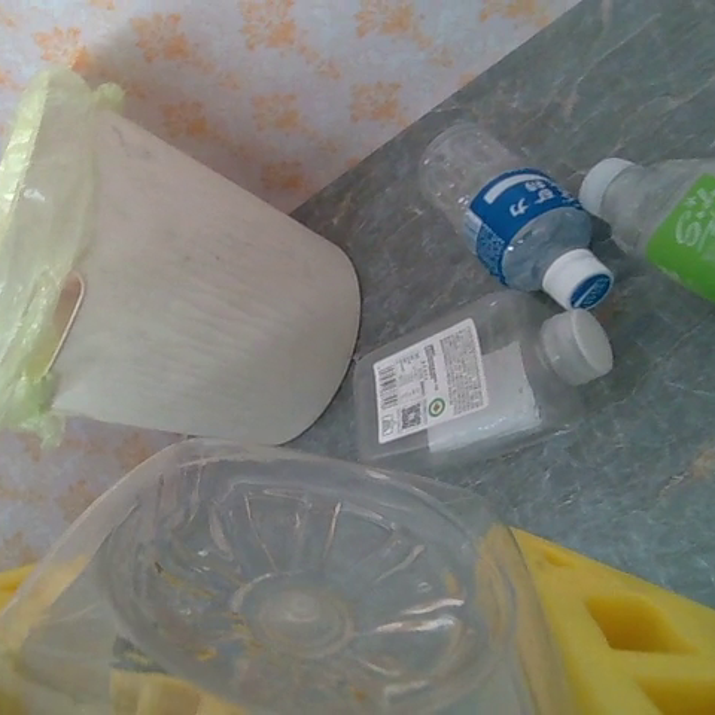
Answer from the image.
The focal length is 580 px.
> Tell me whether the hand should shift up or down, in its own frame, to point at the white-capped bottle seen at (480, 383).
Down.
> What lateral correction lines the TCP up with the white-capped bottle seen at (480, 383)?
Right by 0.121 m.
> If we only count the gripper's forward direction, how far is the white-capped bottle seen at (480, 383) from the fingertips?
0.230 m.
